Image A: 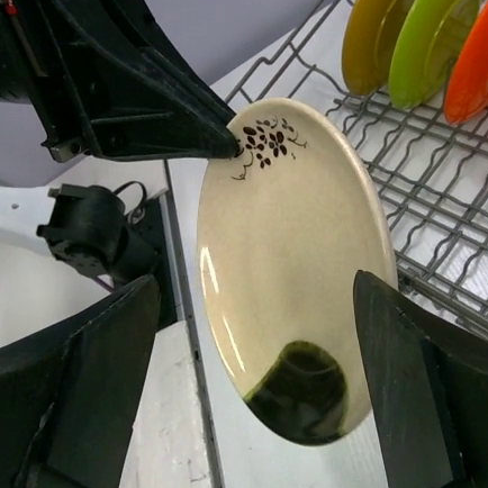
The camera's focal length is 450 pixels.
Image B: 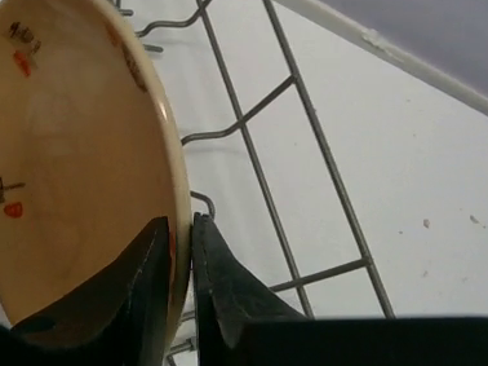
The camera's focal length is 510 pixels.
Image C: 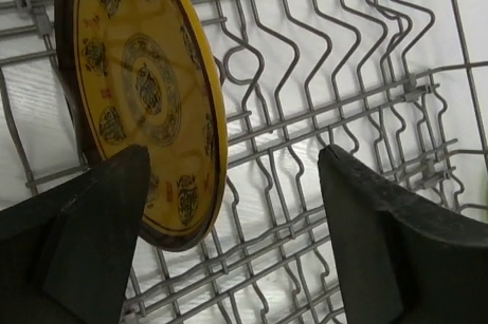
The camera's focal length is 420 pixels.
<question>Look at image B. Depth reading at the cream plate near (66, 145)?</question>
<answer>19.9cm</answer>
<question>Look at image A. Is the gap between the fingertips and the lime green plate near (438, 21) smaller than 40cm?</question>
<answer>Yes</answer>
